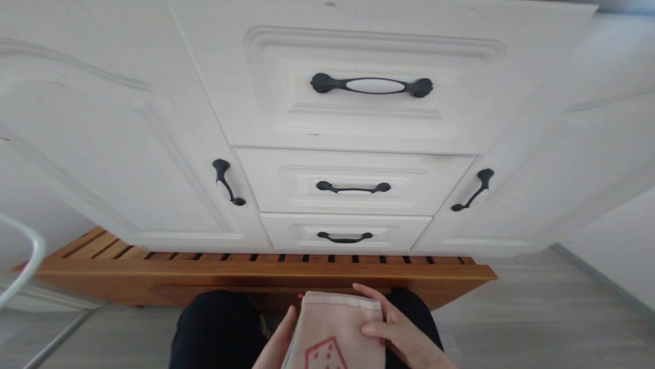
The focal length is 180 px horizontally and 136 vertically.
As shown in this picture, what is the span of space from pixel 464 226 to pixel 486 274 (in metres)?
0.258

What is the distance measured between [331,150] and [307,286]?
643mm

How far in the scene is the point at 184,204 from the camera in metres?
0.418

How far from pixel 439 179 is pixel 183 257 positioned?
0.813 metres

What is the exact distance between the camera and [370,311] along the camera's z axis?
30.6 cm

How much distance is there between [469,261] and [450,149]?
59.5 centimetres

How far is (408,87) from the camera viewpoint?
0.190m

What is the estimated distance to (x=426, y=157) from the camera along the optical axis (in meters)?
0.285

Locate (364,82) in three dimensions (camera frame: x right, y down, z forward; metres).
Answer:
(0.038, -0.137, 0.183)

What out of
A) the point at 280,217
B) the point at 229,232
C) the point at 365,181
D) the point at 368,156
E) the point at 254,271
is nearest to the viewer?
the point at 368,156

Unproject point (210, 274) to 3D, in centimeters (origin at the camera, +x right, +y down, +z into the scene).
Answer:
(-38.5, 39.5, 62.8)

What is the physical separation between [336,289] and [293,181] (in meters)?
0.563

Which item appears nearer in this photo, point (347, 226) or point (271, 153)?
point (271, 153)

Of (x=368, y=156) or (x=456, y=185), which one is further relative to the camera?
(x=456, y=185)

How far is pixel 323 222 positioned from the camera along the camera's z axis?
1.429 ft

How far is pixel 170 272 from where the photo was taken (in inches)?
25.65

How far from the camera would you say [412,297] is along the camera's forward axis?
1.866 feet

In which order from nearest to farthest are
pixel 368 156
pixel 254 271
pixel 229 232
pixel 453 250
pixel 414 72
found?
1. pixel 414 72
2. pixel 368 156
3. pixel 229 232
4. pixel 453 250
5. pixel 254 271

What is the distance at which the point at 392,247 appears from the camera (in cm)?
51.9

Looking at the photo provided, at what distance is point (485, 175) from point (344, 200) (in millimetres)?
264

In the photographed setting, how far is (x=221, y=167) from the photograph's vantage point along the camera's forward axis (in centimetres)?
31.8

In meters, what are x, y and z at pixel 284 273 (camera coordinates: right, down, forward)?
(-0.137, 0.378, 0.587)
